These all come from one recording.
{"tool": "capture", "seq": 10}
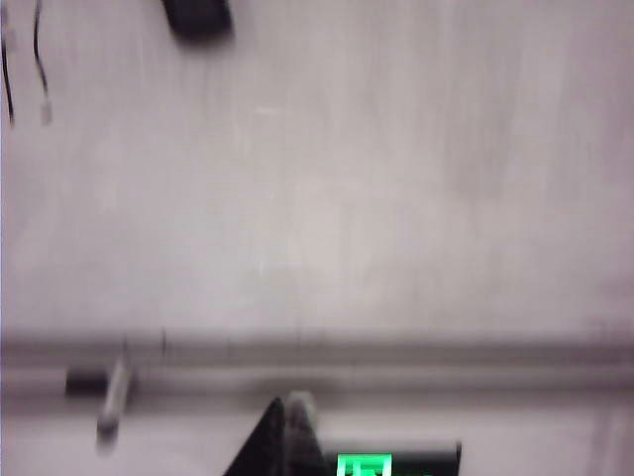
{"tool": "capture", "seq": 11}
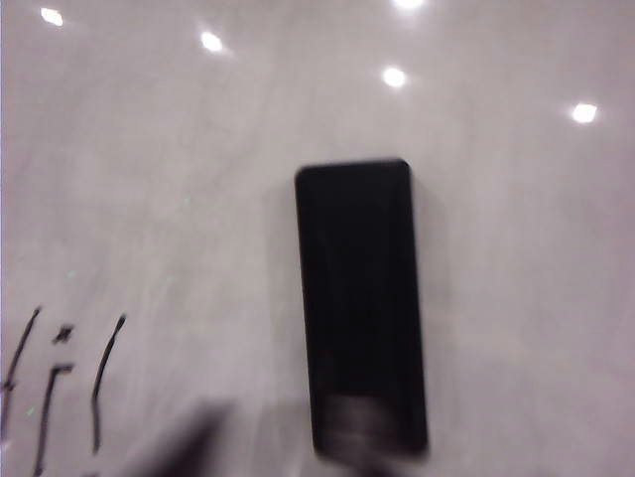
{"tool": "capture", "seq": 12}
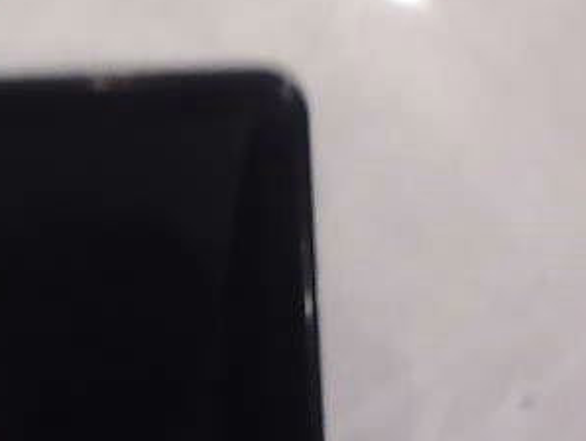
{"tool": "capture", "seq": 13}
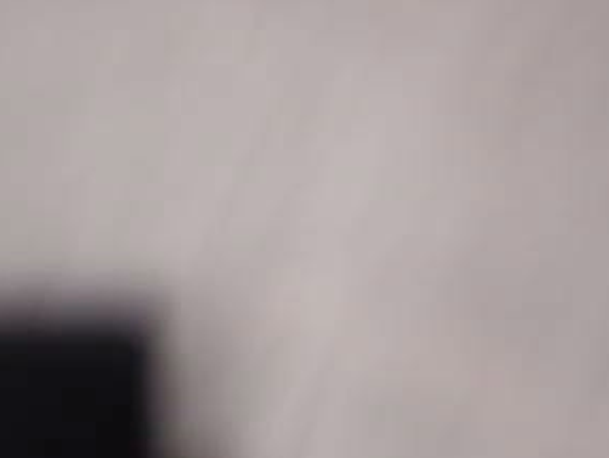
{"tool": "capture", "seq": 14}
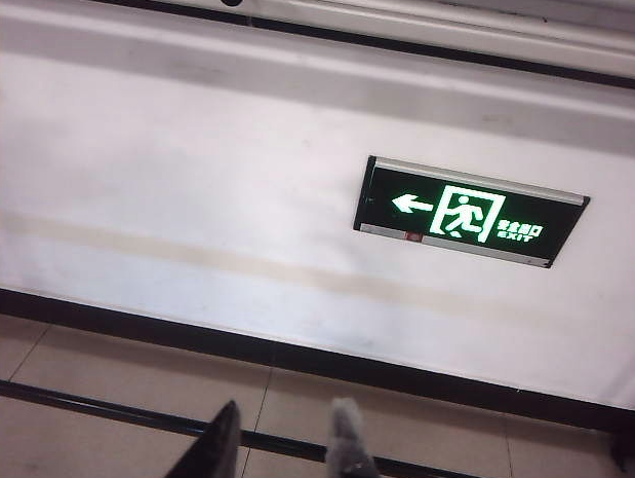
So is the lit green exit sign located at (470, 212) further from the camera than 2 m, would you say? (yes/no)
No
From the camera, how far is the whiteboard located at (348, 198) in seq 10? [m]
~0.434 m
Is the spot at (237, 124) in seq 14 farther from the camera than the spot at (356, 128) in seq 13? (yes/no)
Yes
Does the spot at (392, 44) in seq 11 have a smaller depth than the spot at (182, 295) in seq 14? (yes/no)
Yes
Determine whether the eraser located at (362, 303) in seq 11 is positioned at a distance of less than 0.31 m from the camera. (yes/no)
Yes
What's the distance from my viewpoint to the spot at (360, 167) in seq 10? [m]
~0.426 m
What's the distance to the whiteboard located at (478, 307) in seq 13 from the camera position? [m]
~0.254 m
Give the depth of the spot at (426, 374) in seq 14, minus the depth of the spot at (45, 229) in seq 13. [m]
0.890 m
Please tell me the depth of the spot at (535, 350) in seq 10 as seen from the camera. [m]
~0.487 m
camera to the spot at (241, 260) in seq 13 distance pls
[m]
~0.249 m
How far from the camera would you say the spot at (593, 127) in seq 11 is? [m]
~0.198 m
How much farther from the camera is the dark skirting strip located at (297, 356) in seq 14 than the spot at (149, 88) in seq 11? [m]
0.929 m
